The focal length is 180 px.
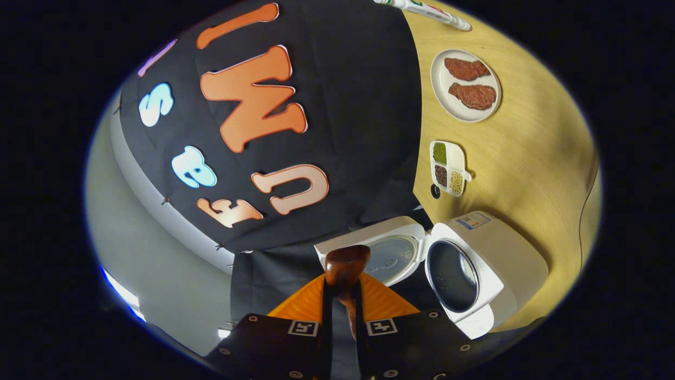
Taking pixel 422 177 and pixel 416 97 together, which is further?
pixel 422 177

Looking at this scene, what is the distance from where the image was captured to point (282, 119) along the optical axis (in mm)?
493

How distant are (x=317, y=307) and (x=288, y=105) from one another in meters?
0.55

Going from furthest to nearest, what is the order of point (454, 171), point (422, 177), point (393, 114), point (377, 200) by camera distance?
point (377, 200) → point (422, 177) → point (393, 114) → point (454, 171)

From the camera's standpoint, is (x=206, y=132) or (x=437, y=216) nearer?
(x=206, y=132)

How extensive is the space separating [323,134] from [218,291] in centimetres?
256.6

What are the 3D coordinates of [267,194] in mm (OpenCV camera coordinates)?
(-295, 18, 695)

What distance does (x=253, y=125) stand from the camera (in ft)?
1.58

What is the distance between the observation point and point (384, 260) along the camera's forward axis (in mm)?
361

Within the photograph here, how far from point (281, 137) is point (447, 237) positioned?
56.9cm

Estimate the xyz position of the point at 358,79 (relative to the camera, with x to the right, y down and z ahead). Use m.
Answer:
(0.061, -0.379, 0.426)

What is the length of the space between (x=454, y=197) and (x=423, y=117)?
1.053 ft

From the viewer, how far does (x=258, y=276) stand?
898 mm

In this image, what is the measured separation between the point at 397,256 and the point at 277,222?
0.65m

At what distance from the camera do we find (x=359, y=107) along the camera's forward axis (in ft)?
1.66

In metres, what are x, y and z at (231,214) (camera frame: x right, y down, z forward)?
(-0.523, 0.130, 0.738)

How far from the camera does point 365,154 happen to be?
66.2 cm

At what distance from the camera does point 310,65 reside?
0.37 meters

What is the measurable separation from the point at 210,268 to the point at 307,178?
229.6 centimetres

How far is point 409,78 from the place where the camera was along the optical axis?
1.405 ft

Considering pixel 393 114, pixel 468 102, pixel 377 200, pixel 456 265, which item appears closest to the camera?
pixel 468 102

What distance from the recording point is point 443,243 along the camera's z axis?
0.29 metres

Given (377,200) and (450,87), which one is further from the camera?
(377,200)
